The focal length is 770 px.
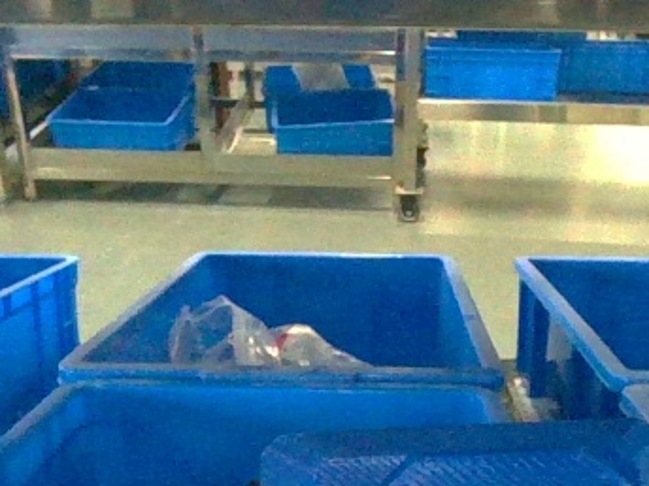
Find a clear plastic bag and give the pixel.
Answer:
[246, 338]

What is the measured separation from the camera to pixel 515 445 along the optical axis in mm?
70

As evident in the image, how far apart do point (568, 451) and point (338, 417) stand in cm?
50.9

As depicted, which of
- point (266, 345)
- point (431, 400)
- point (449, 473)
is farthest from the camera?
point (266, 345)

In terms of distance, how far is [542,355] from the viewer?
87.9 cm

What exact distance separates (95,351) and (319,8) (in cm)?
46.3

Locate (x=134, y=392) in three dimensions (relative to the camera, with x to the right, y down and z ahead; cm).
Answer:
(-14.1, 11.2, 57.2)

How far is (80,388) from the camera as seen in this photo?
1.869ft

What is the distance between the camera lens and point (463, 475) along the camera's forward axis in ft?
0.223

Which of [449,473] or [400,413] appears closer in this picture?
[449,473]

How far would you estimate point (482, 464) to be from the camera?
0.069 metres

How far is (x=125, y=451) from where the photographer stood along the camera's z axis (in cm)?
57.8

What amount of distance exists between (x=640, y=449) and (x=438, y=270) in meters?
0.918

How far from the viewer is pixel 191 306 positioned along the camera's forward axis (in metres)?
0.929

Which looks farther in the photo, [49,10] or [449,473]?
[49,10]

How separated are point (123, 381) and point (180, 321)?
0.281 meters

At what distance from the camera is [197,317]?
85.9 centimetres

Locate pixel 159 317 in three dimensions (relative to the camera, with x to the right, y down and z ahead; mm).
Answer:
(-173, 80, 819)
